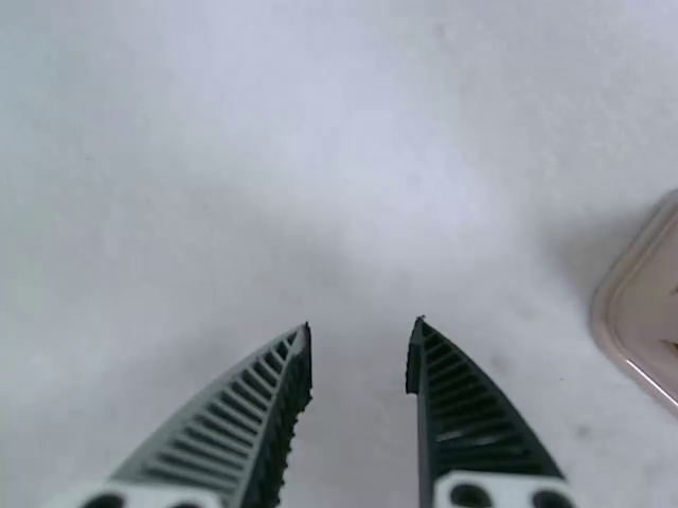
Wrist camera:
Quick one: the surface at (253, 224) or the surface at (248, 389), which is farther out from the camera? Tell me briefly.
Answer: Farther: the surface at (253, 224)
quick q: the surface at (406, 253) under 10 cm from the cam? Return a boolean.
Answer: False
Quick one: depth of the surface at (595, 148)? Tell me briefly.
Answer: I'd estimate 16.5 cm.
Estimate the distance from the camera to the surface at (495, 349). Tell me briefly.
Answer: It's roughly 16.5 cm from the lens.
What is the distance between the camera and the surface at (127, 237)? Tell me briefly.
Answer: Somewhere near 17.0 cm.
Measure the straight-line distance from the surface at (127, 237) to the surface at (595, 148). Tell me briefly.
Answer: About 16.6 cm, straight-line.
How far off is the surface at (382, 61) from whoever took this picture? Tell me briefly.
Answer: 16.4 cm from the camera.
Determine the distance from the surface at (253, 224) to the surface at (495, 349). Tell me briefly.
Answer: It's about 9.5 cm.
